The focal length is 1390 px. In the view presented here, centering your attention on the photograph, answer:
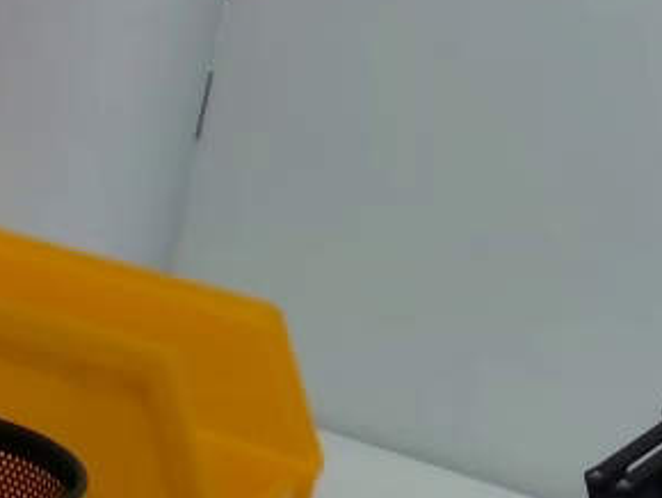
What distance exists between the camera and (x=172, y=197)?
0.90 metres

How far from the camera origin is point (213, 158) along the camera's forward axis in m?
0.90

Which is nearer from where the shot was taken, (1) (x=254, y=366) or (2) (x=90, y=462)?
(2) (x=90, y=462)

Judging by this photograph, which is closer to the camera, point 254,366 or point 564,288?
point 254,366

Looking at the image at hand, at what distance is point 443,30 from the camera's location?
2.792ft

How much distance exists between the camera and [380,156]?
870 millimetres

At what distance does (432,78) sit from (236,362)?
0.33 meters

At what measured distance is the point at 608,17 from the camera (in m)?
0.82

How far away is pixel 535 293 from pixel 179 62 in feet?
0.84

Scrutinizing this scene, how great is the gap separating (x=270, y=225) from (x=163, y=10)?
6.31 inches

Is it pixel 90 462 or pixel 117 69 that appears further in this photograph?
pixel 117 69

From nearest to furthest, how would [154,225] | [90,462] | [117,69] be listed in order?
[90,462]
[117,69]
[154,225]

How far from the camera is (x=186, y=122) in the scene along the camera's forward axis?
88.5cm

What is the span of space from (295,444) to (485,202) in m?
0.32

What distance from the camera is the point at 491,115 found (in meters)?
0.85

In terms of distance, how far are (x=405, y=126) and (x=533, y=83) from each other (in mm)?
81

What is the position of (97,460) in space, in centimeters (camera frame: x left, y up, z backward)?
(7.8, -7.1, -46.0)

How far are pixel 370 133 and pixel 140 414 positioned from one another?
1.461ft

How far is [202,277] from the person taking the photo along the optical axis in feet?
3.00

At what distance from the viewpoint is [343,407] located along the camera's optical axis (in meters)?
0.89

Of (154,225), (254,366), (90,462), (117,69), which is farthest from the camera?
(154,225)

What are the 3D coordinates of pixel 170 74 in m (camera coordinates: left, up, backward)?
(0.098, 0.106, -0.845)

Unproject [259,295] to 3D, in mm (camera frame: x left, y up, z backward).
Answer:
(47, -31, -904)
